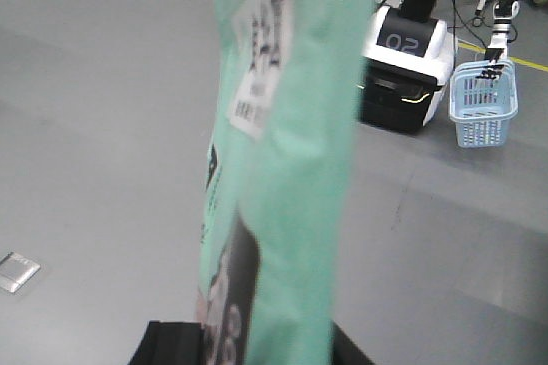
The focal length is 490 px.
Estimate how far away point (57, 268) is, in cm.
146.9
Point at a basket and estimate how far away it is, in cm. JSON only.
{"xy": [482, 102], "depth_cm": 202.7}
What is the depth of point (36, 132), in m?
1.922
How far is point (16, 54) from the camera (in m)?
2.324
